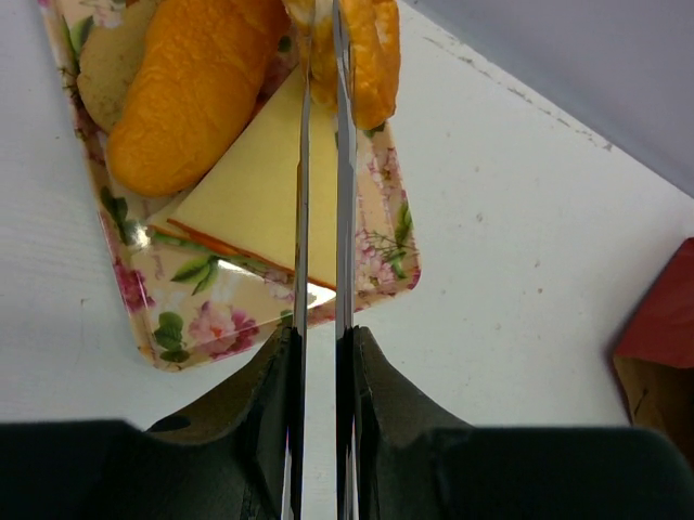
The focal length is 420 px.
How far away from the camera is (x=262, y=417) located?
0.081 m

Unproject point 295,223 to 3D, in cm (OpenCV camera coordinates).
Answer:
(-3.4, -2.3, 24.7)

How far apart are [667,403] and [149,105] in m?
0.636

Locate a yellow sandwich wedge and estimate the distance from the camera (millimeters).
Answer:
(255, 195), 236 millimeters

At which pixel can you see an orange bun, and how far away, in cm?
(195, 98), 21.3 cm

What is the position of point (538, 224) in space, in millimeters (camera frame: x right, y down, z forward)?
(191, -40, 436)

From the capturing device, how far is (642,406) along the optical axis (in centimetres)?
49.7

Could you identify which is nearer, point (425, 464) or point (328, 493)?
point (425, 464)

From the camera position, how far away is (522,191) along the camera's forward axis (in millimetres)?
427

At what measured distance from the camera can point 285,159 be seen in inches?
9.67

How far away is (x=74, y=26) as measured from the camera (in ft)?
0.803

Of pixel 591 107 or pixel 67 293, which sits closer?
pixel 67 293

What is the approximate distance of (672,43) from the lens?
0.380 meters

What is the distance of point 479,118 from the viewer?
1.324ft

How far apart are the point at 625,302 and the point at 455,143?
0.304 meters

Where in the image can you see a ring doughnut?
(374, 54)

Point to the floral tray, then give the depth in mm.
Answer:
(163, 341), 260 mm

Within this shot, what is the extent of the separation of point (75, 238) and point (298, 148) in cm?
14.0

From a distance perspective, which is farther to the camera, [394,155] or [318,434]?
[394,155]

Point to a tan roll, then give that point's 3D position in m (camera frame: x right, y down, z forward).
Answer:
[103, 81], at (-0.139, -0.101, 0.232)

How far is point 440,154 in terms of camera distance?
378 mm

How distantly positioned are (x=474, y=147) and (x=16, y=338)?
37.4cm
